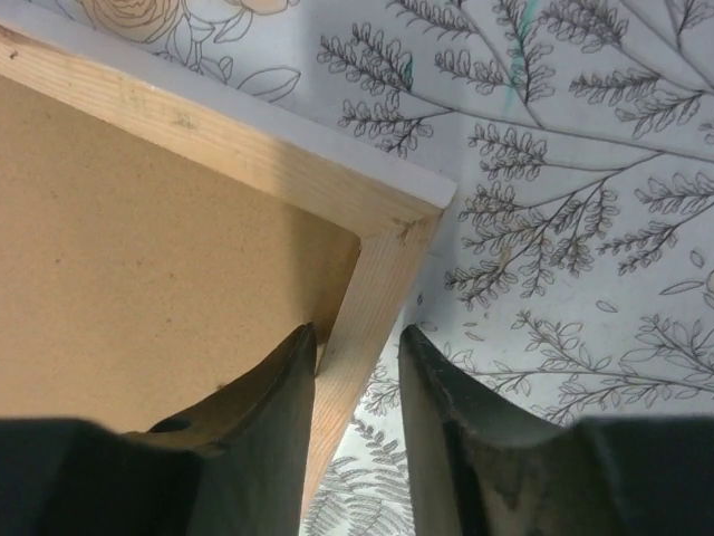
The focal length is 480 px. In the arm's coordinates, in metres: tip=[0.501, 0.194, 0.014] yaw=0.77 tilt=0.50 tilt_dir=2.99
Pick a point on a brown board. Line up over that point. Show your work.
Brown board: pixel (98, 276)
Spot straight below the gripper: (355, 332)
Error right in the image ~ -0.098 m
Error up in the image ~ 0.005 m
Image right, in the arm's axes = (cos(yaw), sin(yaw)) = (cos(0.77), sin(0.77)) = (0.718, 0.696)
Image up, in the arm's axes = (-sin(yaw), cos(yaw)) = (-0.696, 0.718)
Move = error right * image right + error up * image up = -0.098 * (0.718, 0.696) + 0.005 * (-0.696, 0.718) = (-0.074, -0.065) m
Target = tip + move = (0.501, 0.194) + (-0.074, -0.065) = (0.427, 0.129) m
Length of the move = sqrt((-0.074)**2 + (-0.065)**2) = 0.098 m
Lined up already (within 0.02 m)? 0.098 >= 0.02, so no
